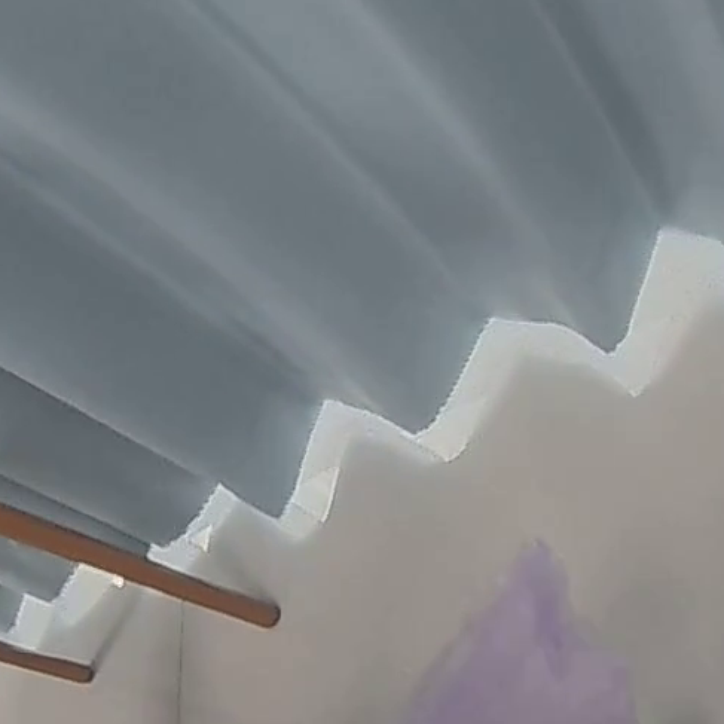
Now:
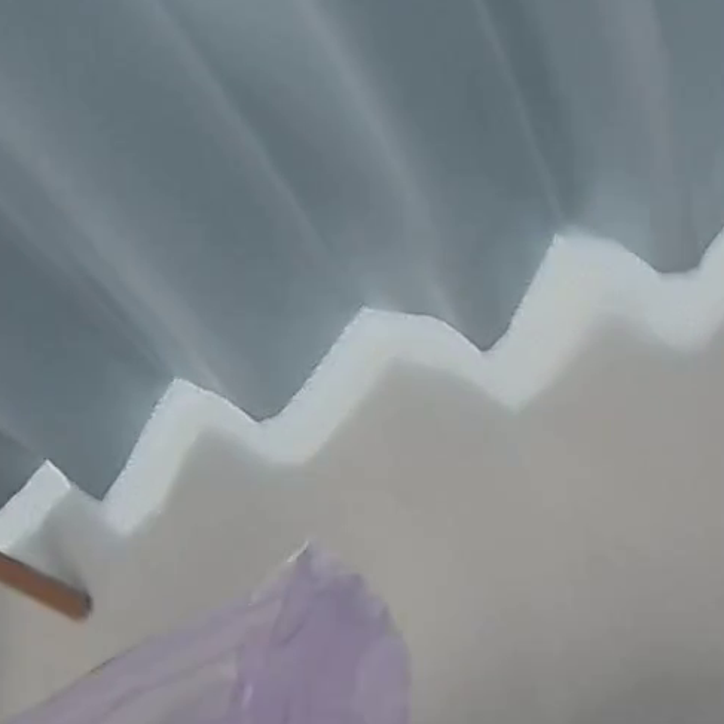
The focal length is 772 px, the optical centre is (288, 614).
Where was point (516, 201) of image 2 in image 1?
[621, 217]
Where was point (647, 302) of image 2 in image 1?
out of view
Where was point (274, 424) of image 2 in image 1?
[426, 432]
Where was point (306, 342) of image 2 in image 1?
[446, 358]
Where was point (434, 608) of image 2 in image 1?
[597, 583]
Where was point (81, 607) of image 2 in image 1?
[271, 616]
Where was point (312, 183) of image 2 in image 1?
[434, 221]
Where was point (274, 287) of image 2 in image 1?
[412, 316]
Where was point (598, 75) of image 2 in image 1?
[677, 98]
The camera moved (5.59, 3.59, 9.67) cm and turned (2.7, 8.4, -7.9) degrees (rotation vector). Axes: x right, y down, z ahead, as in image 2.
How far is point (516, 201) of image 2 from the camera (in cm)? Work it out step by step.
Match in image 1: (621, 217)
Lens distortion: too large to triangulate
Estimated depth ~ 48.8 cm
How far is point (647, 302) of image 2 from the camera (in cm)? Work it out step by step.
Match in image 1: out of view, so can't triangulate
Estimated depth ~ 51.8 cm
